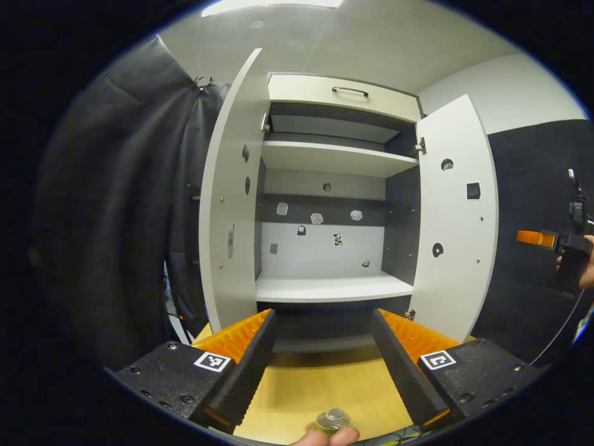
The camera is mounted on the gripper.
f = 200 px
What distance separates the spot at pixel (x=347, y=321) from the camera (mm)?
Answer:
Depth: 630 millimeters.
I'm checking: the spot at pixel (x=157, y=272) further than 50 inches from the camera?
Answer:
no
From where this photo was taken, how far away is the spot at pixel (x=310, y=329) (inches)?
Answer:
23.1 inches.
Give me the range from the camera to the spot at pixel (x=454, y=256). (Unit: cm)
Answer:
The spot at pixel (x=454, y=256) sits about 33.6 centimeters away.
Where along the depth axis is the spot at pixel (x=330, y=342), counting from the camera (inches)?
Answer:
It's roughly 19.6 inches from the lens.
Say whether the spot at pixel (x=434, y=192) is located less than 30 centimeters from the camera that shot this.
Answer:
no
